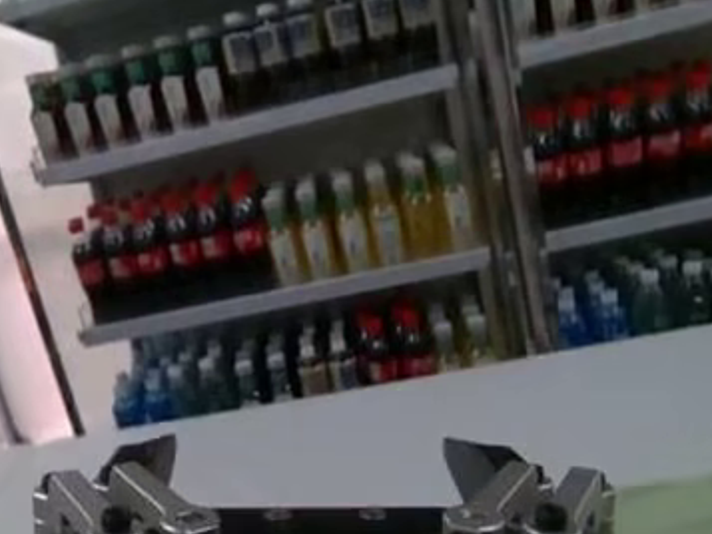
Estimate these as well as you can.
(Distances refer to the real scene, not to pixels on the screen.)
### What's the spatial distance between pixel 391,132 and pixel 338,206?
0.35 m

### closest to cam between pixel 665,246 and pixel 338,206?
pixel 338,206

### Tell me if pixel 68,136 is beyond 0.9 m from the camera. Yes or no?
yes

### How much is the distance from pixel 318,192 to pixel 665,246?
0.79 m

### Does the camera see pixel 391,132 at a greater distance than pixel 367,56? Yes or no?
yes

